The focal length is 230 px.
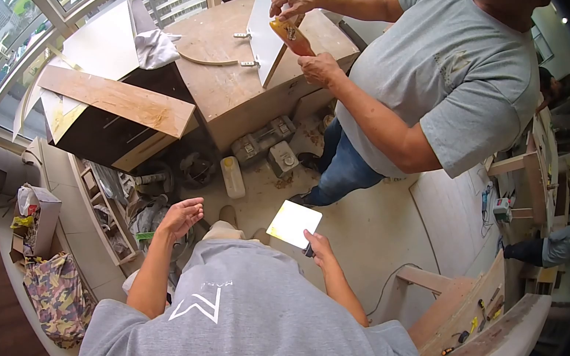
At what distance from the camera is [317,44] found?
0.88m

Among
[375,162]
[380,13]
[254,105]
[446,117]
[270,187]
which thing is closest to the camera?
[446,117]

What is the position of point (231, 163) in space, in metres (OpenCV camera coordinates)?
(-0.275, -0.074, 1.145)

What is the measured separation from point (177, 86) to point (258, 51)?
35.1cm

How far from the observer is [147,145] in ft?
3.14

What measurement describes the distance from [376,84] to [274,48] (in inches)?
19.87

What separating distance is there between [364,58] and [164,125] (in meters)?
0.54

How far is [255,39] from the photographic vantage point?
80.0cm

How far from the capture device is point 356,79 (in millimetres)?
508

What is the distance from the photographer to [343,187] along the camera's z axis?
0.89 meters

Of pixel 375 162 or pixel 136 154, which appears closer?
pixel 375 162

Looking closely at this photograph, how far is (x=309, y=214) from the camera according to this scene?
2.352 ft

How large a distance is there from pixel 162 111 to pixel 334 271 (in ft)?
2.05

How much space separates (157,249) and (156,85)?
52.3cm

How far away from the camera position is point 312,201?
1.30 meters

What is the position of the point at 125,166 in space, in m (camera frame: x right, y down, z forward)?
(-0.828, -0.057, 0.971)

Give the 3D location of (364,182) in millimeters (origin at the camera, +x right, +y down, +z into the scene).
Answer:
(284, 15, 770)

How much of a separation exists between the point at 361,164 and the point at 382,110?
0.32m

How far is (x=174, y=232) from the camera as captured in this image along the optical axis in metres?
0.49

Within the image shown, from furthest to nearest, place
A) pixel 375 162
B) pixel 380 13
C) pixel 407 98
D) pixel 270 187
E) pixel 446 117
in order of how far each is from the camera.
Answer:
pixel 270 187 > pixel 375 162 > pixel 380 13 > pixel 407 98 > pixel 446 117

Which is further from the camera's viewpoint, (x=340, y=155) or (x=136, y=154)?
(x=136, y=154)

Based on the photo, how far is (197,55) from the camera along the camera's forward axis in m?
0.80

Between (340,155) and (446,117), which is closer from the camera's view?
(446,117)
